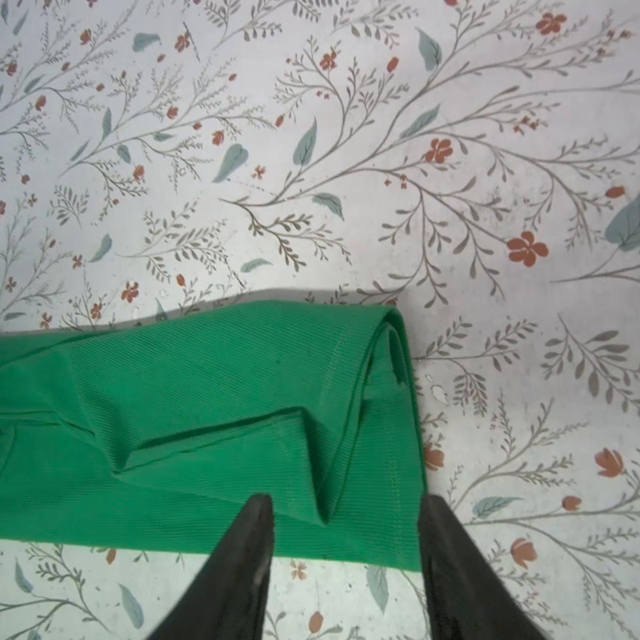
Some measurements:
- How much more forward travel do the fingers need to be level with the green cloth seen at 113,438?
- Something like 11cm.
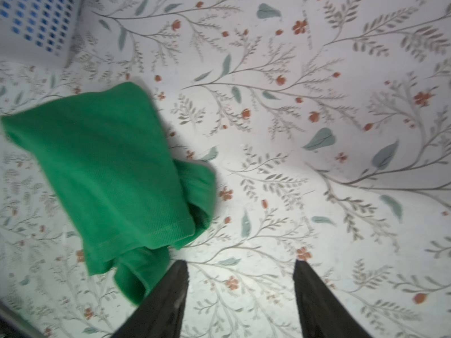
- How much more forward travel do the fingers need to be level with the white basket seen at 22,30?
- Something like 25cm.
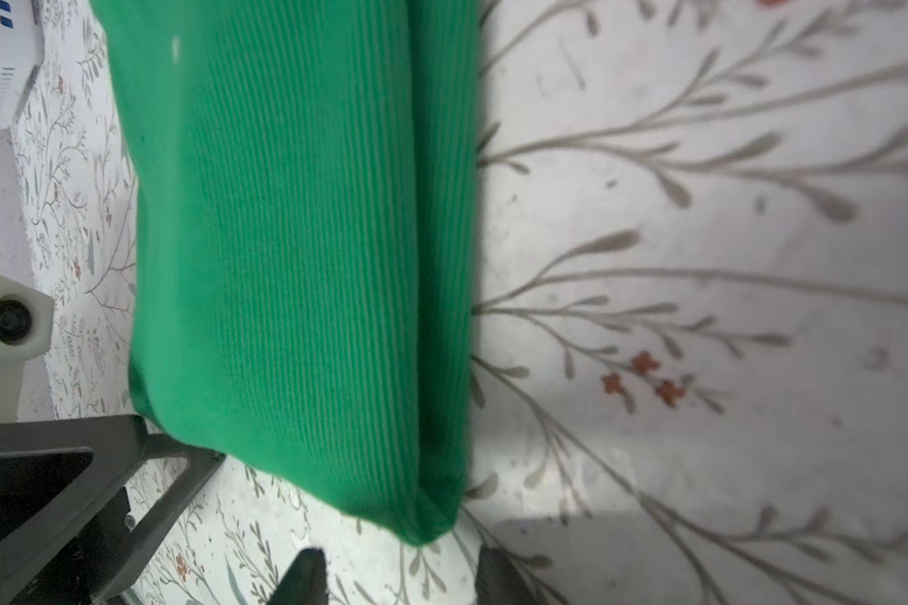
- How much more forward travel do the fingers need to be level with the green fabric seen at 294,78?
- Something like 4cm.
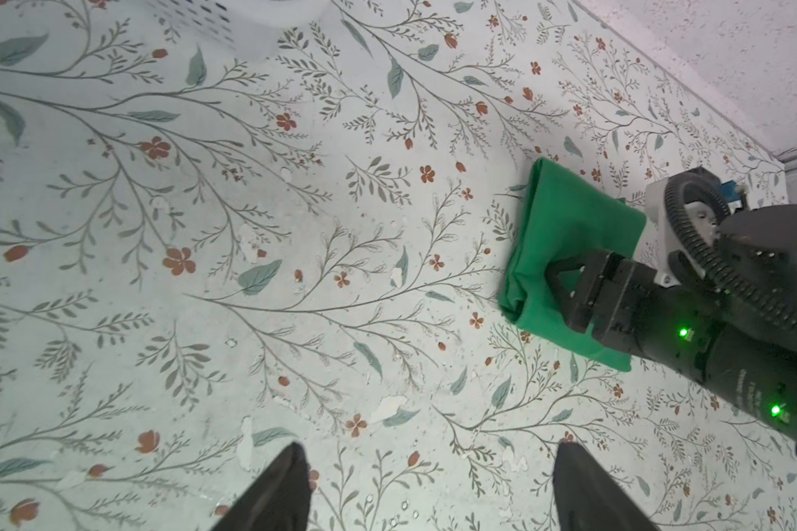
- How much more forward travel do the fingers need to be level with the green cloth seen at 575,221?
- Something like 29cm.
